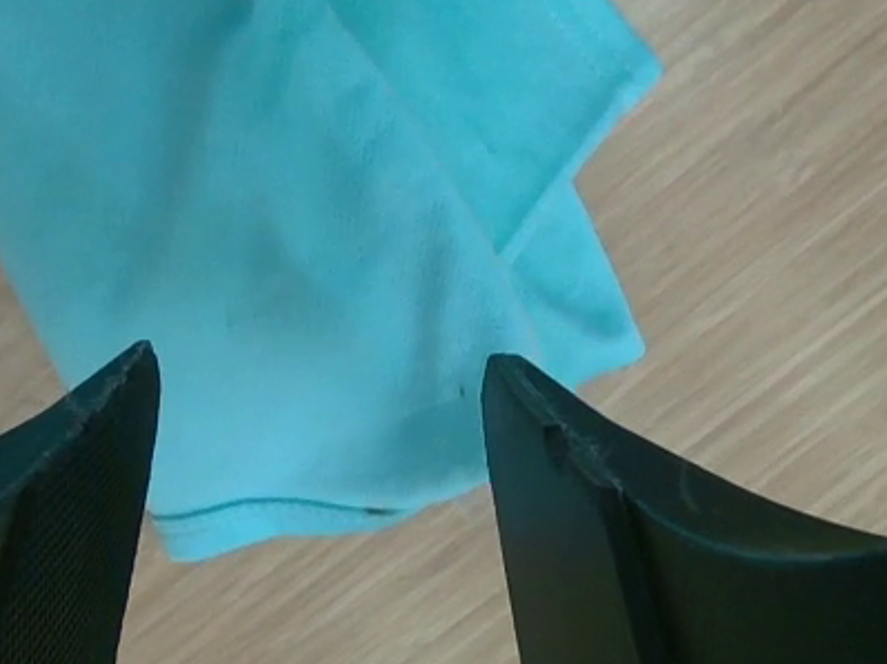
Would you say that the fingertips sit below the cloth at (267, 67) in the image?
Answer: yes
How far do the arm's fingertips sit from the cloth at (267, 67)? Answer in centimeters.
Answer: 6.5
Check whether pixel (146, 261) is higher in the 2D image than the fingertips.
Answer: yes
